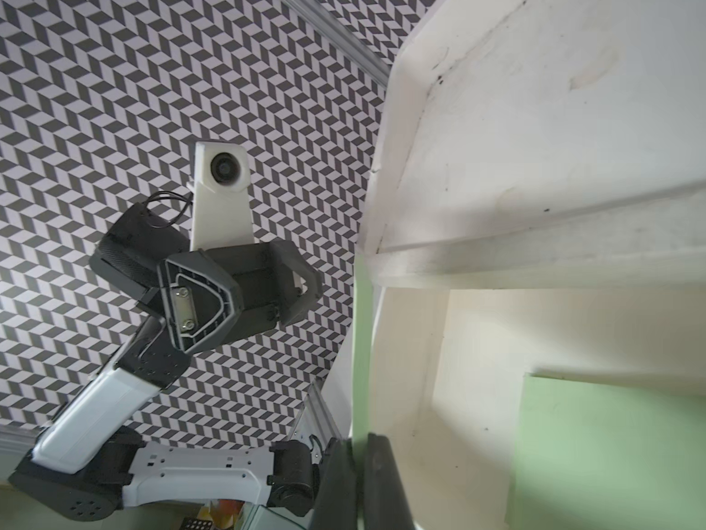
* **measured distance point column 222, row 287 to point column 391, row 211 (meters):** 0.125
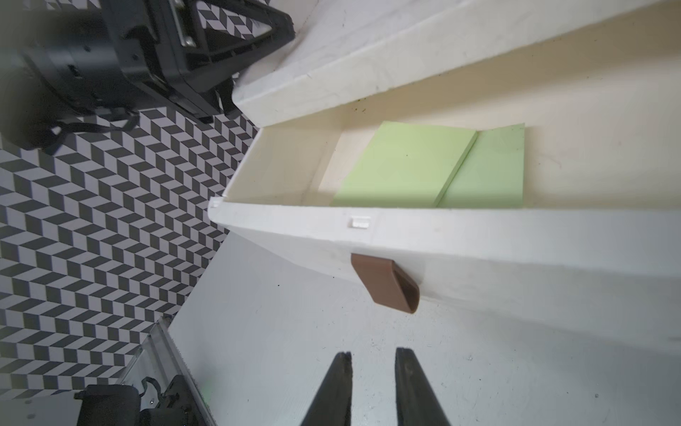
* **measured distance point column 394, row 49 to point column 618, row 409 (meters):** 0.283
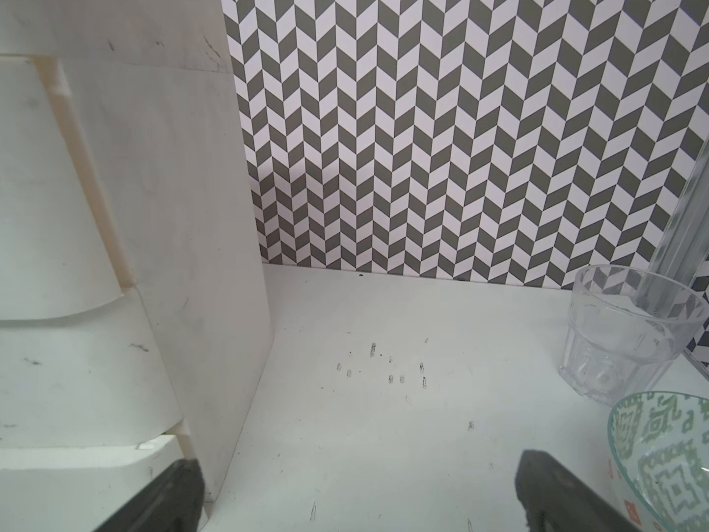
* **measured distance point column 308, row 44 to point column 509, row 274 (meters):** 0.380
